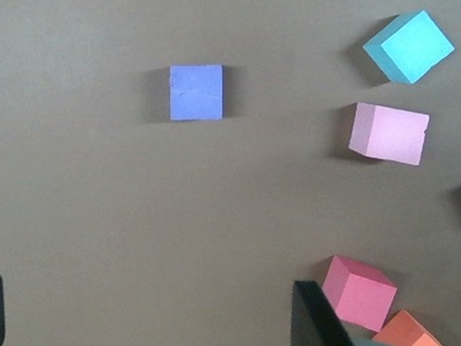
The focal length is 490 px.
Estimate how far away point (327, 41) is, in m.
0.613
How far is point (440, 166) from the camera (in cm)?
62.7
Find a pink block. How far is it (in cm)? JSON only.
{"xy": [387, 134], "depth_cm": 56.3}
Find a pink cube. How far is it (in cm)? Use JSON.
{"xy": [360, 293], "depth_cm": 58.2}
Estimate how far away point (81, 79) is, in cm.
61.9
